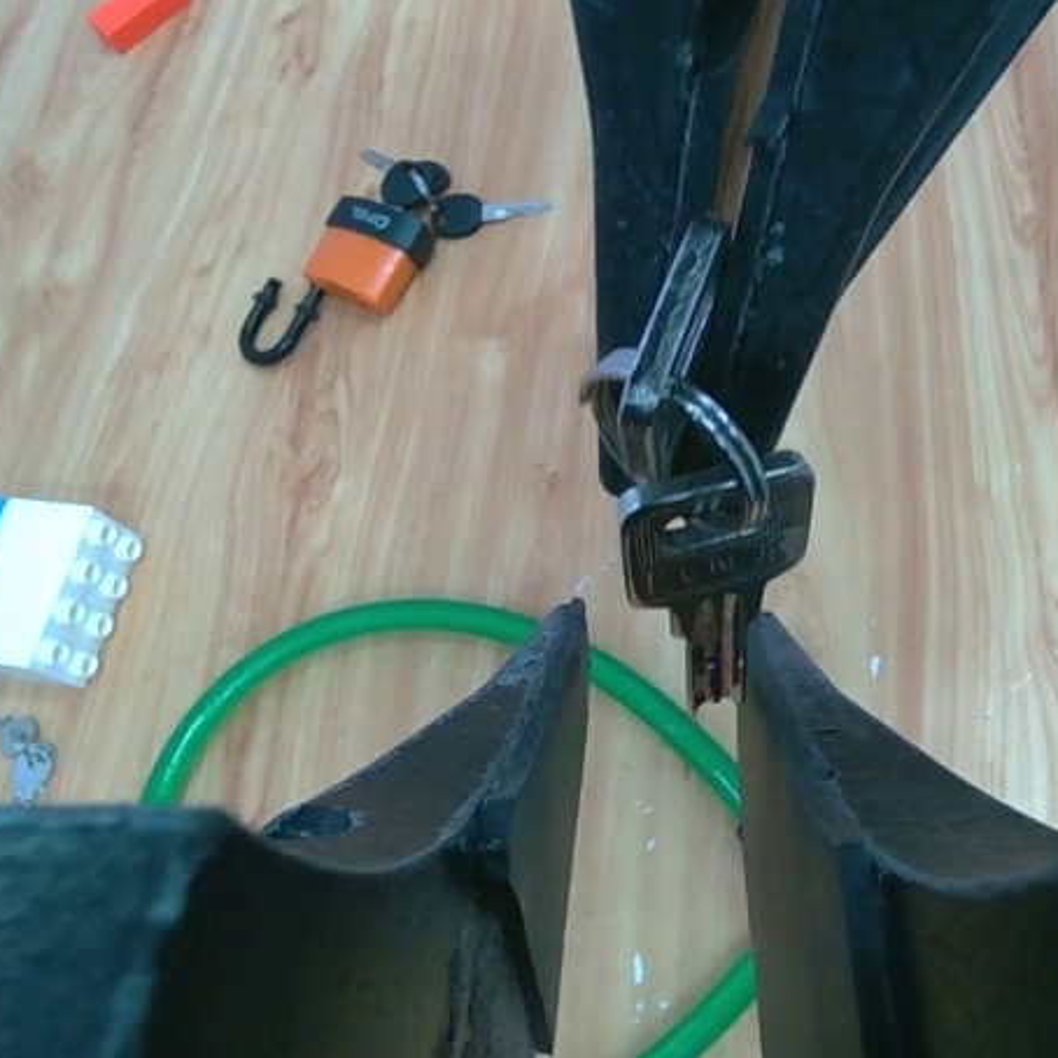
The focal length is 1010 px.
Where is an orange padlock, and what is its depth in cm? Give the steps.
Position in the image: (369, 257)
Edge pixels: (266, 364), (406, 211)
Apparent size = sqrt((406 - 266)**2 + (364 - 211)**2) = 207 px
Real size ~ 8.9 cm
Distance from the camera = focal length * real size / apparent size = 1010 * 8.9 / 207 = 43.4 cm
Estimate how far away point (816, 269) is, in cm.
7.9
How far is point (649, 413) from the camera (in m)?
0.08
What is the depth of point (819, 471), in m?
0.38
